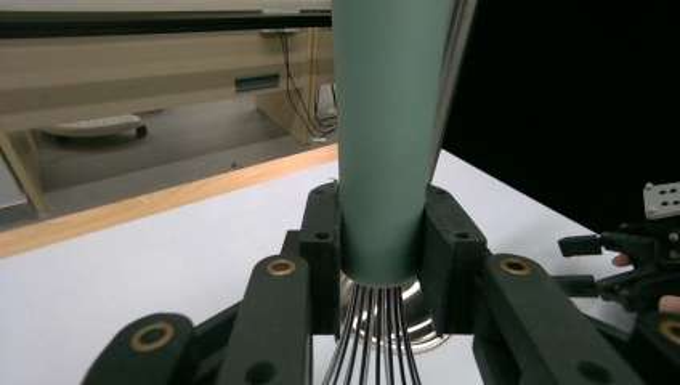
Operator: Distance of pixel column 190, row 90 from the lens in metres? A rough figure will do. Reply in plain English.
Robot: 1.43 m or so.
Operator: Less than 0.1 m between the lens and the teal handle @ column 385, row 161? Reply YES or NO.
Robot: YES
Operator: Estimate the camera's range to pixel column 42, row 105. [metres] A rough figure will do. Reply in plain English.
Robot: It's 1.17 m away.
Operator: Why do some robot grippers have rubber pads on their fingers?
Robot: Rubber adds friction and a bit of give, so the gripper can hold things securely without squeezing too hard.
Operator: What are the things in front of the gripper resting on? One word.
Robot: Table
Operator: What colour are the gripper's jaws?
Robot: Black
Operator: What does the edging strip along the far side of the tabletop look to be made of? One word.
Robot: Wood
